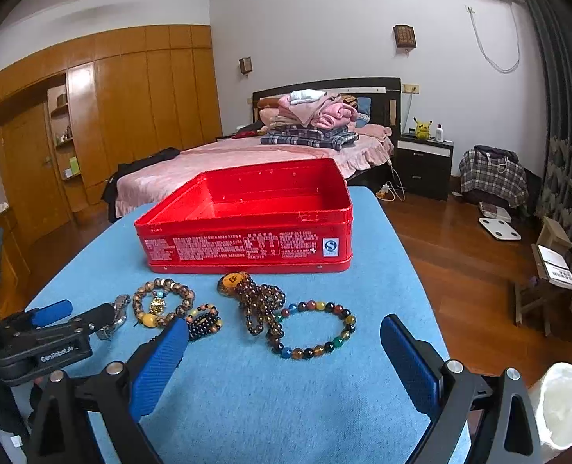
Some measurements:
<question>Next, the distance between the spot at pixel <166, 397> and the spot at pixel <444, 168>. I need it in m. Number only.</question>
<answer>2.03</answer>
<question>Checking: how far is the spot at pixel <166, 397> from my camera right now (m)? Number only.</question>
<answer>0.12</answer>
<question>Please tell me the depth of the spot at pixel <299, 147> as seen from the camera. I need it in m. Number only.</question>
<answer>1.33</answer>
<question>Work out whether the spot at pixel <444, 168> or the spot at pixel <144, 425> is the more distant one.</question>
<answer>spot at pixel <444, 168></answer>
